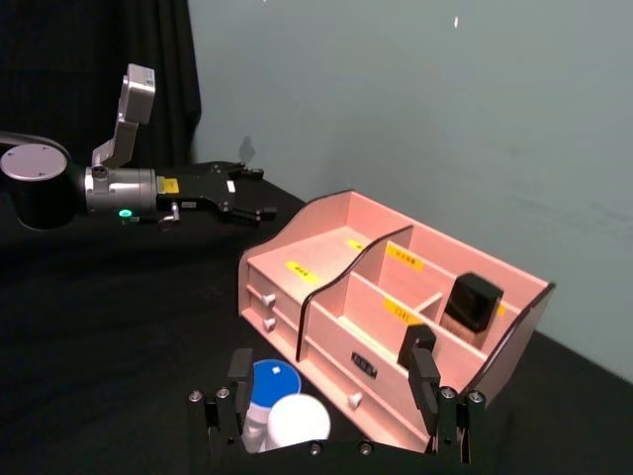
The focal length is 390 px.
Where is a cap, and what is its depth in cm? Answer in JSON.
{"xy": [297, 426], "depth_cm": 21.0}
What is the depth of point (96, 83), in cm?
91.1
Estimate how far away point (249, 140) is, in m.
0.944
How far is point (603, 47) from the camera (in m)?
0.413
